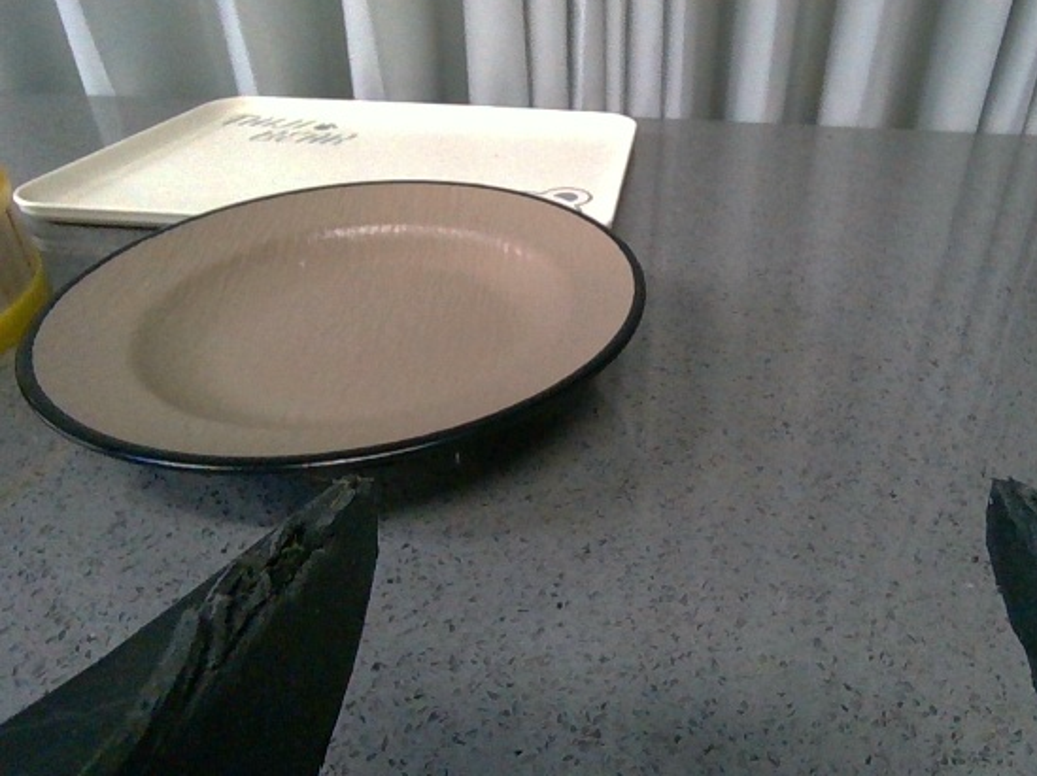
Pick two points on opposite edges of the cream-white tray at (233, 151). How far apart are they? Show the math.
Actual span ≈ 39.9 cm
Edge pixels: (76, 161), (627, 159)
Span in pixels = √((627 − 76)² + (161 − 159)²) = 551 px
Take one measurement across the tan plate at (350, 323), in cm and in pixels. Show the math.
Actual span ≈ 21.3 cm
Edge pixels: (19, 355), (644, 296)
Span in pixels = √((644 − 19)² + (355 − 296)²) = 628 px
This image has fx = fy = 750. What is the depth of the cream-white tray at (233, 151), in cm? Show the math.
Depth = focal length × actual span / span in pixels = 750 × 39.9 / 551 = 54.3 cm
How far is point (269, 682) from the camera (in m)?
0.07
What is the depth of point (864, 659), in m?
0.21
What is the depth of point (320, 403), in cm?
28.3
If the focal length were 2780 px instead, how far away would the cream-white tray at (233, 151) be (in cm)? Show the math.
Depth = focal length × actual span / span in pixels = 2780 × 39.9 / 551 = 201.3 cm
